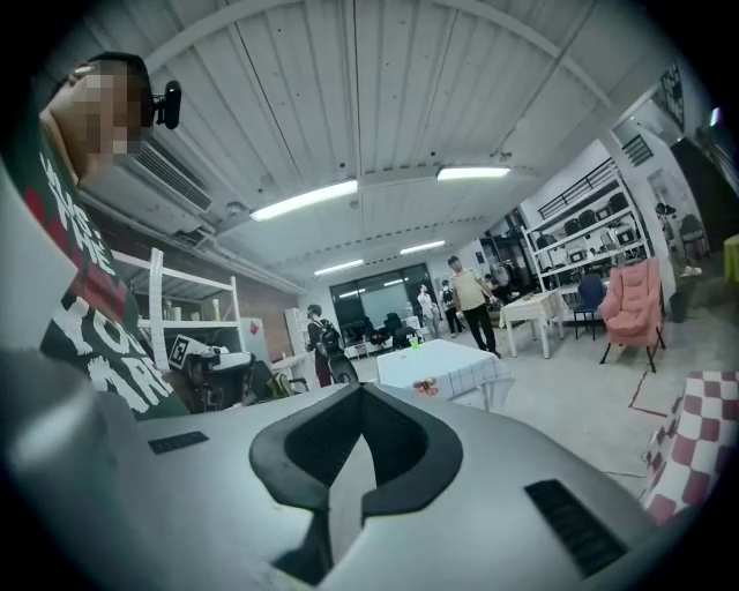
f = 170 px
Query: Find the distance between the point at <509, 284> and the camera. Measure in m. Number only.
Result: 5.47
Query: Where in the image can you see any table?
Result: <445, 364>
